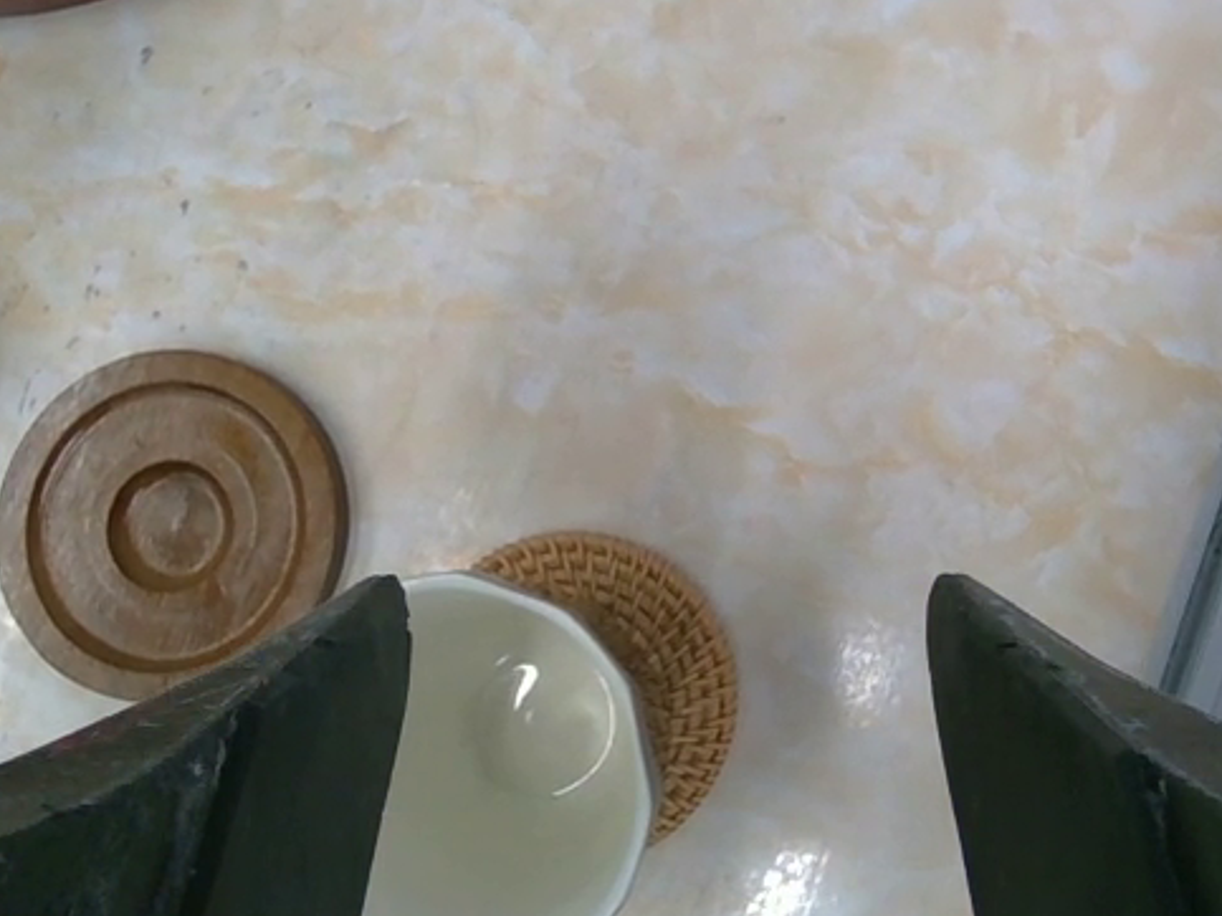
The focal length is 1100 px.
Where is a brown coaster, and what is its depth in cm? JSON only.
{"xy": [170, 509], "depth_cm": 34.2}
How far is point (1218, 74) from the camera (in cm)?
35.3
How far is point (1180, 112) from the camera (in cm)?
35.2
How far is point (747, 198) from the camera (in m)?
0.353
